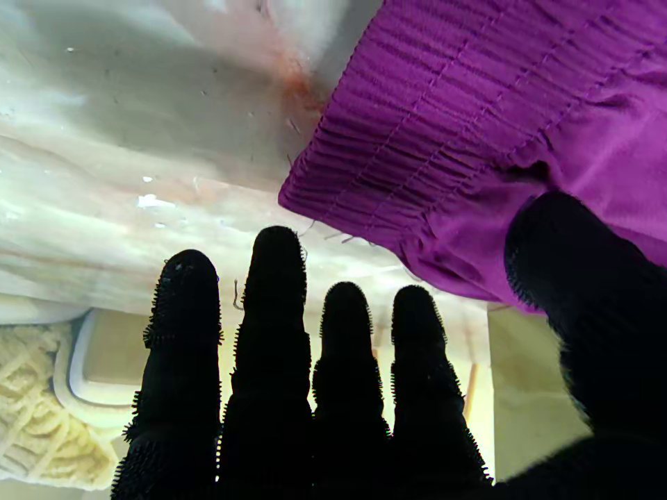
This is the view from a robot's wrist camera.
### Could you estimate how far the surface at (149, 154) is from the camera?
The camera is 5.0 inches from the surface at (149, 154).

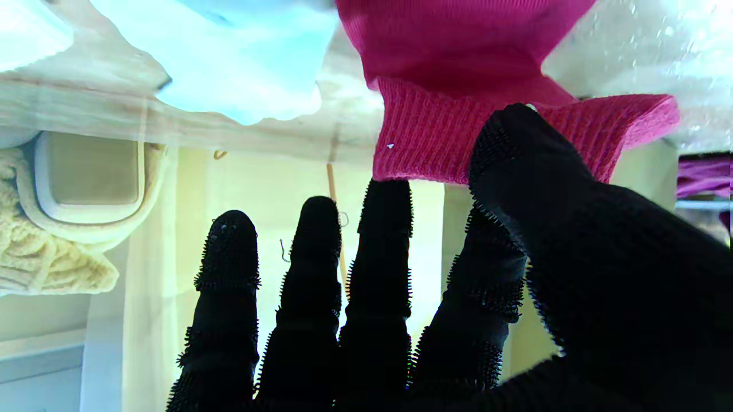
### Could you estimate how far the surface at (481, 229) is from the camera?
The camera is 3.8 inches from the surface at (481, 229).

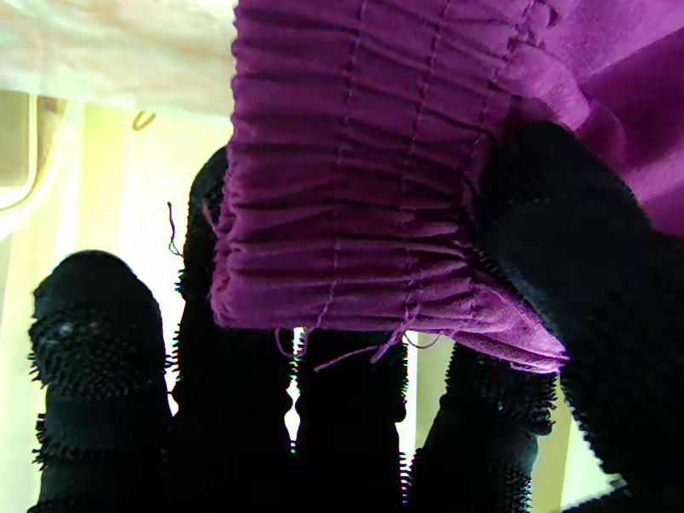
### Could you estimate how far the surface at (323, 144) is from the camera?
The camera is 3.2 inches from the surface at (323, 144).

